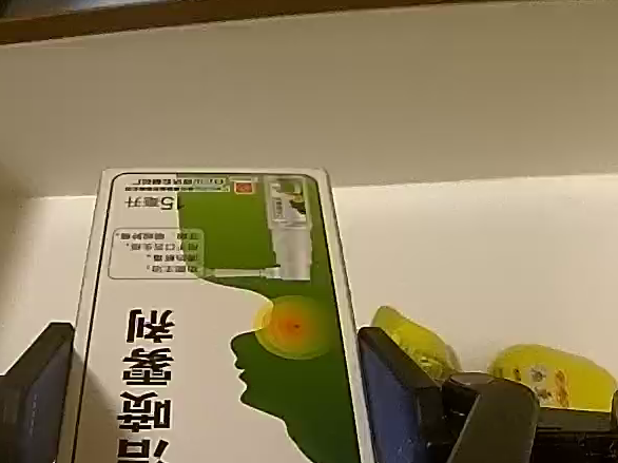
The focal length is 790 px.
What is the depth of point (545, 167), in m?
0.345
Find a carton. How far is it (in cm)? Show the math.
Location: (217, 353)
Opposite edges: (84, 365), (353, 365)
Size in the image = 353 - 84 = 269 px
Real size ≈ 4.5 cm
Distance = focal length · real size / size in the image = 790 · 4.5 / 269 = 13.2 cm
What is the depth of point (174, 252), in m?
0.151
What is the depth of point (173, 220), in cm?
15.9
